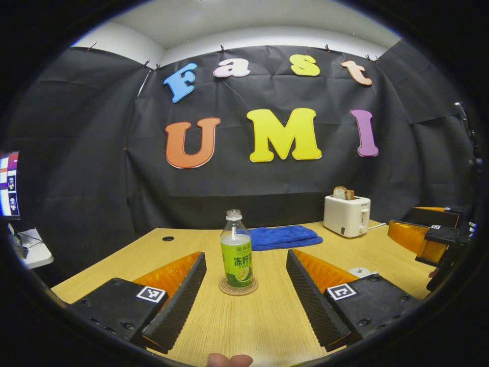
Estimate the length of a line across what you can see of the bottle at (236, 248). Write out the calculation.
True span ≈ 5.5 cm
Opposite edges: (221, 250), (251, 247)
Span in the image = sqrt((251 - 221)^2 + (250 - 247)^2) = 30 px
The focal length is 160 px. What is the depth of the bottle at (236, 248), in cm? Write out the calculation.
Depth = focal length * true span / span in the image = 160 * 5.5 / 30 = 29.3 cm
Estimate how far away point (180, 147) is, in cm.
72.6
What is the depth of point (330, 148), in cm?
66.7
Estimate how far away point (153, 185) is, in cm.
72.4
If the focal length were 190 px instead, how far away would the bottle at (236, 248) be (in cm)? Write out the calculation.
Depth = focal length * true span / span in the image = 190 * 5.5 / 30 = 34.8 cm
